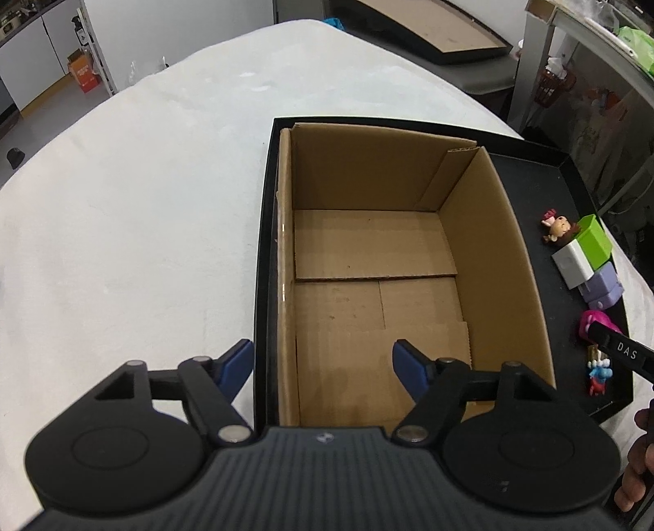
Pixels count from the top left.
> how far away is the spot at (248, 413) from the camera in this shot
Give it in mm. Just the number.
210
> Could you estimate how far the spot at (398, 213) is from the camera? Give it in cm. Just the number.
27.6
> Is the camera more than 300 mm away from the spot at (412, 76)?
Yes
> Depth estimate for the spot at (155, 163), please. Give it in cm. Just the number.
32.2
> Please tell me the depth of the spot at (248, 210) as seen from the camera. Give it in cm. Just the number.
29.0
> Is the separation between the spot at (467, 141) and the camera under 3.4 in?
No
